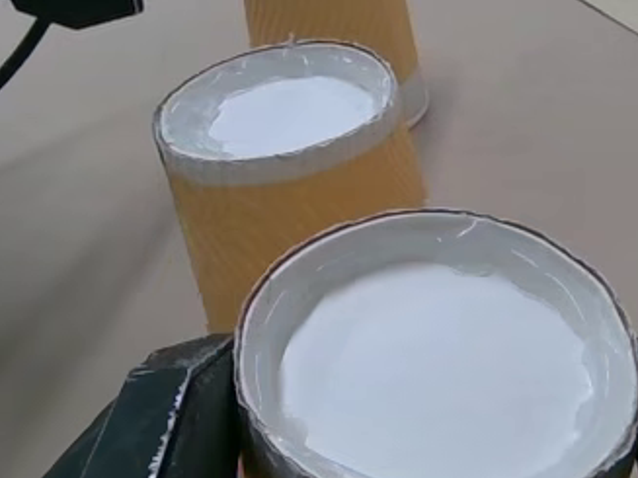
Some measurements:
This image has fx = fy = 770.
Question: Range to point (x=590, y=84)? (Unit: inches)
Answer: Around 13.0in.

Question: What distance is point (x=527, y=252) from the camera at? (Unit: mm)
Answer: Around 109mm.

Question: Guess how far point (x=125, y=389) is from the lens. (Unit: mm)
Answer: Around 80mm.

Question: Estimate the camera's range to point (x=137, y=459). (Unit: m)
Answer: Around 0.067m.

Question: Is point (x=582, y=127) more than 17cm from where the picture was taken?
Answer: Yes.

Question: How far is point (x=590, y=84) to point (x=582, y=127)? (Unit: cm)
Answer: Around 3.5cm.

